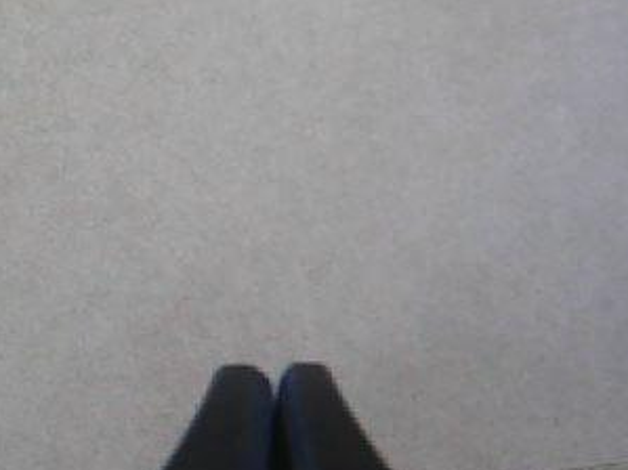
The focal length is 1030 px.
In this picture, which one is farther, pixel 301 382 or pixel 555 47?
pixel 555 47

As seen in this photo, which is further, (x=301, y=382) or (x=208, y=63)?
(x=208, y=63)

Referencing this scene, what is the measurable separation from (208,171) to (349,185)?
0.092 ft

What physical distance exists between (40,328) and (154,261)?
0.03 m

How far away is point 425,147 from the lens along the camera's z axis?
0.20m

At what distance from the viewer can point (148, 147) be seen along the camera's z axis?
0.20 metres

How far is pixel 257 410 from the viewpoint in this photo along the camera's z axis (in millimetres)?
106

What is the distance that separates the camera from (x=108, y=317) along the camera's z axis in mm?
204

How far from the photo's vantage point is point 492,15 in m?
0.19

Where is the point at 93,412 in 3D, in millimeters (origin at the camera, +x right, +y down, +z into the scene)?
(-43, 35, 203)

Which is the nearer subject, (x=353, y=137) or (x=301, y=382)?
(x=301, y=382)

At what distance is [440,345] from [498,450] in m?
0.02

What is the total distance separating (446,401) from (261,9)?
83mm

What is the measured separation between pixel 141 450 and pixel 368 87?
82 mm

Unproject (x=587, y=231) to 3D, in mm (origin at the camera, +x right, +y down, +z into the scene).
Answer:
(48, -1, 189)

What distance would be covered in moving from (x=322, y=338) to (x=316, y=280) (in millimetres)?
11

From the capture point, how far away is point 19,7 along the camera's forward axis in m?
0.21

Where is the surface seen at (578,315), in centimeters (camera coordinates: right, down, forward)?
(4.7, 1.4, 18.8)

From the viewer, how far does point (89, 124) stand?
207mm

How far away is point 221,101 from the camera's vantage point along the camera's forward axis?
203 millimetres

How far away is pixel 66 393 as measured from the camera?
0.20 meters
